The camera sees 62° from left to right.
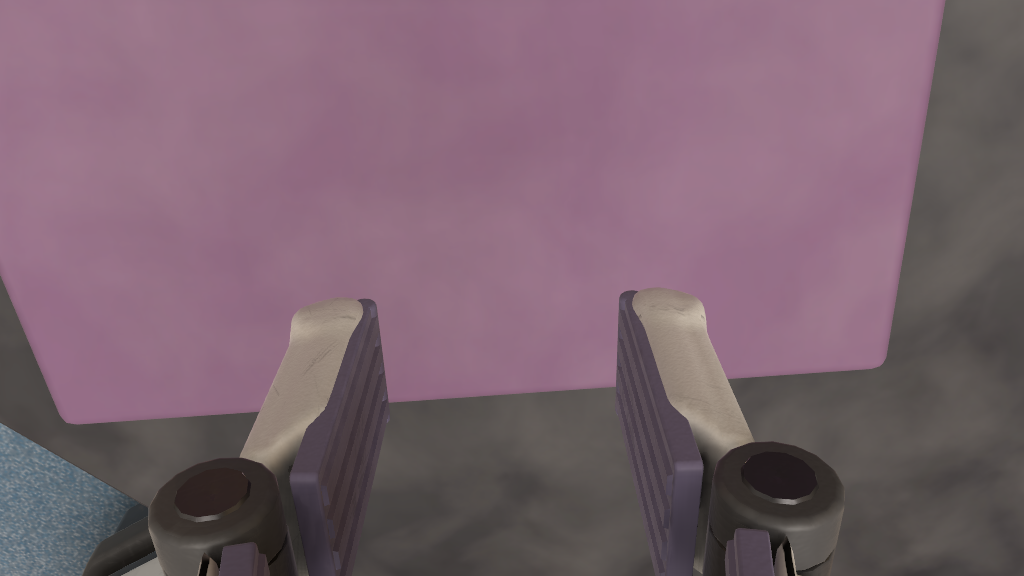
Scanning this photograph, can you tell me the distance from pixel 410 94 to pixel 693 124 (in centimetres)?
7.7

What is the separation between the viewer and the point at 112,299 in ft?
0.840

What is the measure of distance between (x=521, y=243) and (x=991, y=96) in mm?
145

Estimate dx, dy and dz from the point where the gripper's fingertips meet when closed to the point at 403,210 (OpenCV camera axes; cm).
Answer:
(-2.9, -4.0, 10.8)

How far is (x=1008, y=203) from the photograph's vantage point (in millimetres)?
268

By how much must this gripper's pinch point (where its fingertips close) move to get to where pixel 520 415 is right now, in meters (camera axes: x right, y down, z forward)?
(0.005, 0.028, 0.172)

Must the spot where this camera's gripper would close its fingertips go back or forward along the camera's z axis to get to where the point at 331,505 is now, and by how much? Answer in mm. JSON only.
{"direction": "back", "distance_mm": 25}

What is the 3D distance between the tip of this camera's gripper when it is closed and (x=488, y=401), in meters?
0.170

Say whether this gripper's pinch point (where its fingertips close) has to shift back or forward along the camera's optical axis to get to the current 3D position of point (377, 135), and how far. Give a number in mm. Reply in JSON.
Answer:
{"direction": "forward", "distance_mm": 97}

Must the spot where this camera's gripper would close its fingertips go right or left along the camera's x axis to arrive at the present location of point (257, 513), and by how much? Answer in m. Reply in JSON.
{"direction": "left", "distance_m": 0.027}

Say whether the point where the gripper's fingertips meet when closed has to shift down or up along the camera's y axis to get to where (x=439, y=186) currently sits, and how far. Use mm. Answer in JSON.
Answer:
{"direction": "up", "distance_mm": 47}

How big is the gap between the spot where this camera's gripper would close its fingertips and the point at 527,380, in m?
0.138

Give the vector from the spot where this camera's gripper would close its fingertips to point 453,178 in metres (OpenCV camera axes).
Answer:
(-0.014, -0.049, 0.103)

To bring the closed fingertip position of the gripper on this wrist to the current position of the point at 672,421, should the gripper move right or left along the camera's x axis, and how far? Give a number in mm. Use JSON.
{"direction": "right", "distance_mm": 23}

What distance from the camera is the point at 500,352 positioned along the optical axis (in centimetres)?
26.7

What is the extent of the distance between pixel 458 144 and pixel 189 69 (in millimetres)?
72

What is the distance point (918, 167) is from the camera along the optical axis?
10.31 inches

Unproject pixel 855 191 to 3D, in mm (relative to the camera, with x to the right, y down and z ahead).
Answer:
(97, -27, 242)

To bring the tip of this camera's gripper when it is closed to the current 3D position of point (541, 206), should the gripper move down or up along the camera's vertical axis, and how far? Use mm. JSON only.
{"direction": "up", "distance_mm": 41}

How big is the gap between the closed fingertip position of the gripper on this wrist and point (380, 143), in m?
0.119
